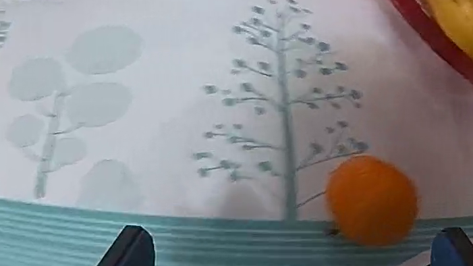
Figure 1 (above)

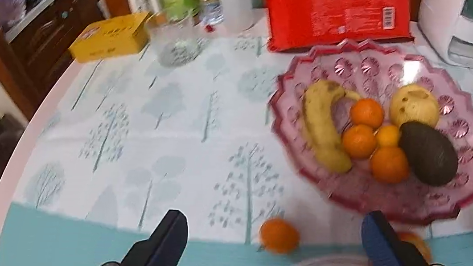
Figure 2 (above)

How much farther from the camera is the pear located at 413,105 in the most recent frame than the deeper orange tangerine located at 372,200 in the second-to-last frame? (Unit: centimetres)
13.8

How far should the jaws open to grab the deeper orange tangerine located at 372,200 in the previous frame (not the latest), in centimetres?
3.9

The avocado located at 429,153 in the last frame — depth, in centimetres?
25.1

